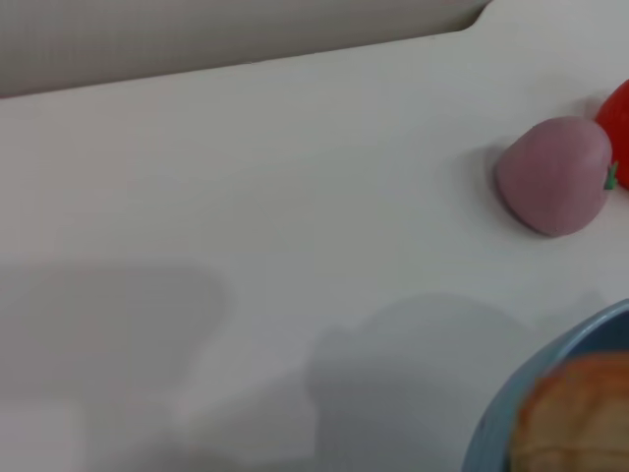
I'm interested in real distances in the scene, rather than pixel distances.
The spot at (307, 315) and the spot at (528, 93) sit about twenty-four centimetres from each other.
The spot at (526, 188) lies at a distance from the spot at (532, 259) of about four centimetres.
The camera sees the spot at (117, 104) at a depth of thirty centimetres.
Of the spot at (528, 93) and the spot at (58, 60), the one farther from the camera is the spot at (528, 93).
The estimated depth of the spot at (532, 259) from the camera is thirty-three centimetres.
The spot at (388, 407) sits twenty-six centimetres from the camera.
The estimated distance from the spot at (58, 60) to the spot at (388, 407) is twenty-three centimetres.
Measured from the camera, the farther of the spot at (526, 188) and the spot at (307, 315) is the spot at (526, 188).
